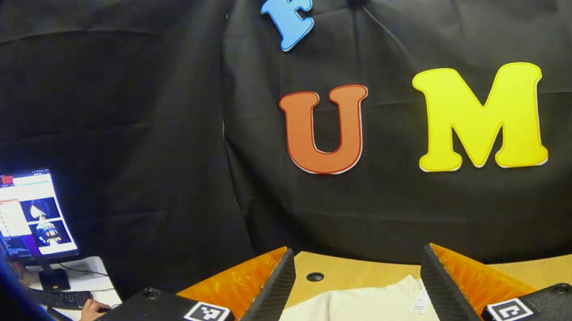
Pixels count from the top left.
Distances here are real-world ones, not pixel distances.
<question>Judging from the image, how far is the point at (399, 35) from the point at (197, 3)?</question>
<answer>About 843 mm.</answer>
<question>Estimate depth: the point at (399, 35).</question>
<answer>That's 576 mm.</answer>
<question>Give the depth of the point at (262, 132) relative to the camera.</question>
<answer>Close to 920 mm.</answer>
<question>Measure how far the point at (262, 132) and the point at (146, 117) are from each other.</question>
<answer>Looks like 448 mm.</answer>
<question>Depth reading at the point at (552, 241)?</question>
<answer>Maybe 395 mm.</answer>
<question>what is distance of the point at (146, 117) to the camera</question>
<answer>Depth: 841 mm.</answer>
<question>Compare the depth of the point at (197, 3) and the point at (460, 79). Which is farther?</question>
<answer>I'd go with the point at (197, 3).</answer>
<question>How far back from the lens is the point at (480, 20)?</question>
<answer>I'd say 425 mm.</answer>
